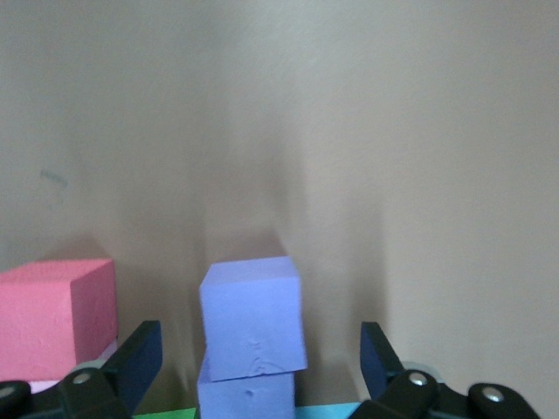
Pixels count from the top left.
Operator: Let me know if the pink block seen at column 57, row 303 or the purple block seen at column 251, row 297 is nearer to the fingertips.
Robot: The purple block
